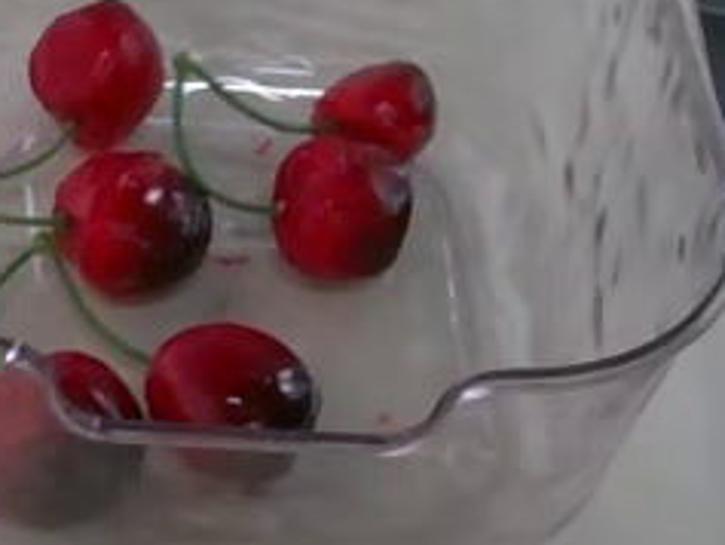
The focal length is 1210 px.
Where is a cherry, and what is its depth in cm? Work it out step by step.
Position in the image: (99, 59)
Endpoints: (51, 22), (144, 115)
Size in the image = √((144 − 51)² + (115 − 22)²) = 132 px
True size ≈ 2.8 cm
Depth = focal length × true size / size in the image = 1210 × 2.8 / 132 = 25.7 cm
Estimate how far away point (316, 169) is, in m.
0.243
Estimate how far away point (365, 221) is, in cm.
24.2
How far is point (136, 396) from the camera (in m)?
0.234
